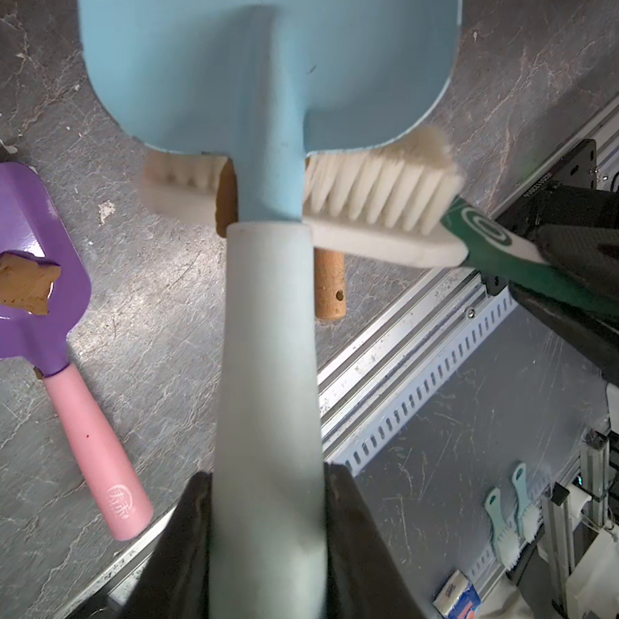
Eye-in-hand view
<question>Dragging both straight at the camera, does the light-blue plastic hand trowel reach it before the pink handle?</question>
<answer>yes</answer>
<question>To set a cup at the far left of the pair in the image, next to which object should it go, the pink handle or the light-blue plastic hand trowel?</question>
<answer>the pink handle</answer>
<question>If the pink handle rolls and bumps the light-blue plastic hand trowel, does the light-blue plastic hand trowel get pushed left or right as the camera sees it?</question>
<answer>right</answer>
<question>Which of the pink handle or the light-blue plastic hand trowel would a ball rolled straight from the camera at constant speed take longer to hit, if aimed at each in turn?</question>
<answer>the pink handle</answer>
